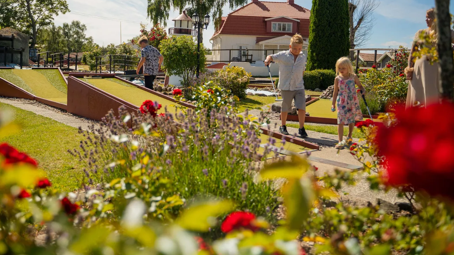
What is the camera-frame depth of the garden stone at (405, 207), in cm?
274.8
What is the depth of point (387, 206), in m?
2.771
